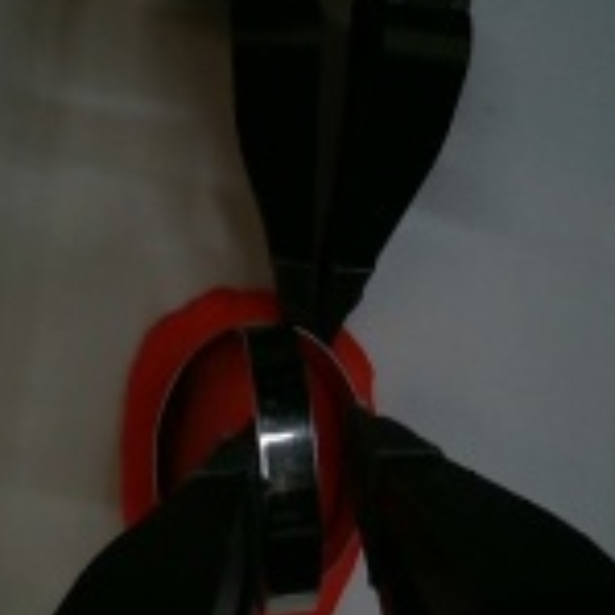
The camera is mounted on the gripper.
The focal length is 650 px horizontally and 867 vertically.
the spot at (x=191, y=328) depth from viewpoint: 7.1 in.
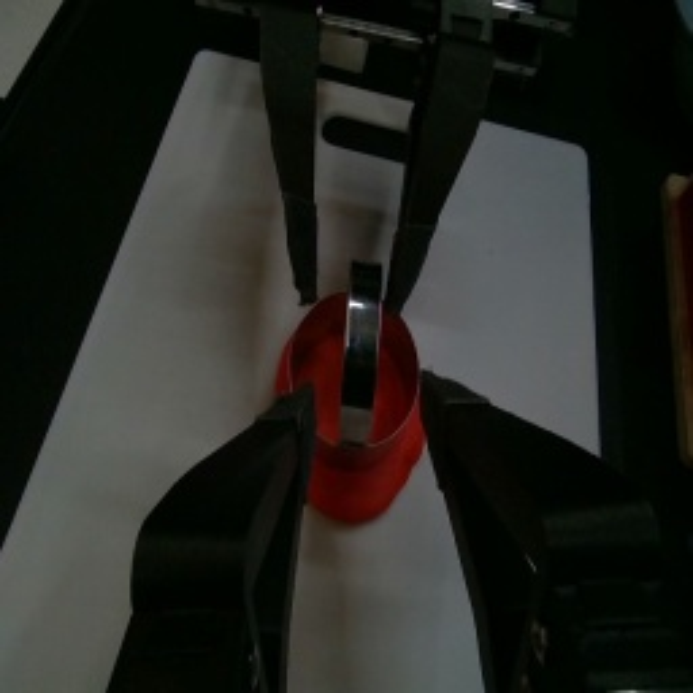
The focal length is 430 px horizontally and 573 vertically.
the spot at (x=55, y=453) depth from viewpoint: 7.6 in.
